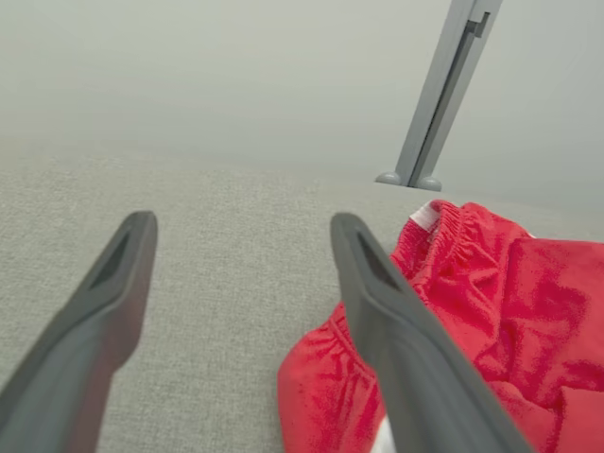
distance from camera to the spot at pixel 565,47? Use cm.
About 67.9 centimeters.
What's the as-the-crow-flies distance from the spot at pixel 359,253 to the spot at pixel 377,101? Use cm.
That's roughly 66.5 centimeters.
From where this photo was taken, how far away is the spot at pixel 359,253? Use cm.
Close to 9.1 centimeters.
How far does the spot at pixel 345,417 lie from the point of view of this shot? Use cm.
It's roughly 19.6 centimeters from the lens.
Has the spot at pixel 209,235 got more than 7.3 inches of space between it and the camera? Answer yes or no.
Yes.
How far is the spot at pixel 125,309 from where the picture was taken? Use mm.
The spot at pixel 125,309 sits about 82 millimeters away.
